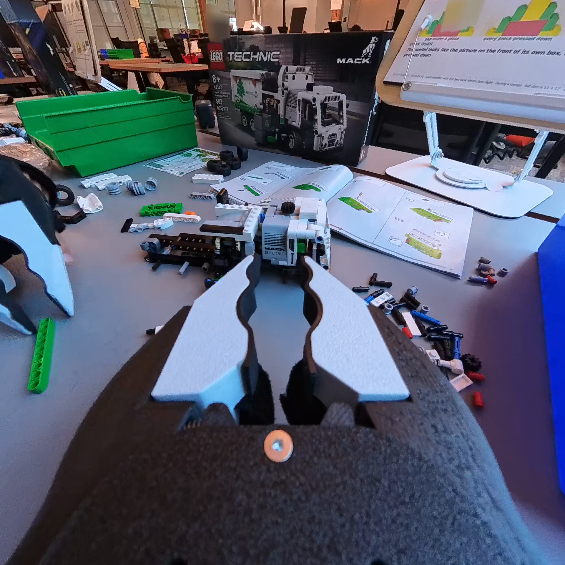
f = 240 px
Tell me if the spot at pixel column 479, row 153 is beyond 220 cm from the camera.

nope

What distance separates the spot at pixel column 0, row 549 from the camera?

11.9 cm

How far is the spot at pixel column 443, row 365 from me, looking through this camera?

17.9 cm

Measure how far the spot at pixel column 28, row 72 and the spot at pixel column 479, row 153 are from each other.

314.8 cm

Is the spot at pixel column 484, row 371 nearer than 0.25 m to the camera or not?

yep

